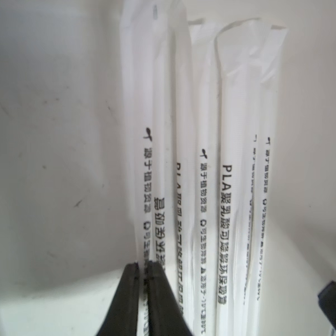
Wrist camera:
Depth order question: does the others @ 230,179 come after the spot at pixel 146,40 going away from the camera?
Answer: Yes
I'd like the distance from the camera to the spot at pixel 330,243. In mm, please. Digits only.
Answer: 112
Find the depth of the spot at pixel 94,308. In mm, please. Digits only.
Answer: 93
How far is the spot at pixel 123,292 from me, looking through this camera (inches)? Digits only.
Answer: 2.8
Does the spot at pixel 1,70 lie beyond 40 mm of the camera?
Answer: Yes
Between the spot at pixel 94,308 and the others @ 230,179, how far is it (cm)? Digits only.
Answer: 9.4
